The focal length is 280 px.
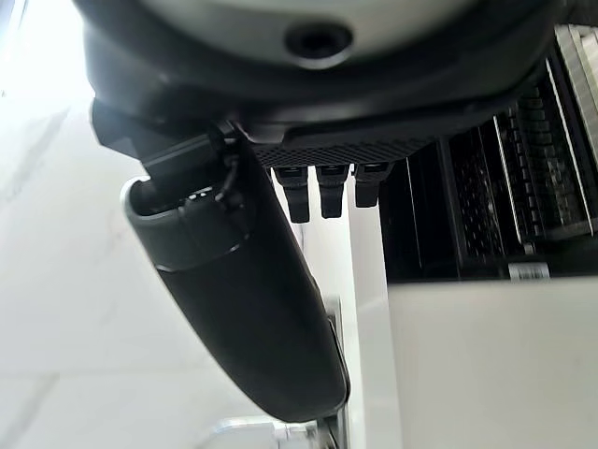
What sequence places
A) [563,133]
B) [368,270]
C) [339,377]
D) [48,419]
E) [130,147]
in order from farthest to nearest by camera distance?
[48,419] → [563,133] → [368,270] → [339,377] → [130,147]

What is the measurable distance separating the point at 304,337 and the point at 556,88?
0.542 meters

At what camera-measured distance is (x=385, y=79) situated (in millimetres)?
46

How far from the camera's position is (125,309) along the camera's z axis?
69.3cm

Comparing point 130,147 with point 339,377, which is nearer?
point 130,147

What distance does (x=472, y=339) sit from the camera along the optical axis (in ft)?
1.072

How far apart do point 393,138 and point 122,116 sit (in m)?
0.054

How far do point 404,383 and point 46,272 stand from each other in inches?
33.13

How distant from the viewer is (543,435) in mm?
310

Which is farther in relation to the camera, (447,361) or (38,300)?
(38,300)

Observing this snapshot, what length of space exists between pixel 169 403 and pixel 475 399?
2.132ft

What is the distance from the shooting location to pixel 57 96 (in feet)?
2.671

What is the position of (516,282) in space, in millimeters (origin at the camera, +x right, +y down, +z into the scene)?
(268, 57, 347)

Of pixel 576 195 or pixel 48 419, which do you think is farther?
pixel 48 419

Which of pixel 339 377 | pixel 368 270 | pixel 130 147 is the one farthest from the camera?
pixel 368 270

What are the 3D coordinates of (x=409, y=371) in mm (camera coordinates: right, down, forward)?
(124, 151, 313)

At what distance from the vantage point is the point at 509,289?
13.56 inches

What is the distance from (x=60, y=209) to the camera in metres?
0.738

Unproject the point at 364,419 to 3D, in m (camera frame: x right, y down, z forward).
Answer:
(0.063, 0.175, 0.269)

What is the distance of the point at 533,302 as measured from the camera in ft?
1.125

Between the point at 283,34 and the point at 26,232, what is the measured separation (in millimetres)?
971

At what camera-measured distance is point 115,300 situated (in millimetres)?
695

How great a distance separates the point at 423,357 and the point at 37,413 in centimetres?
84.3
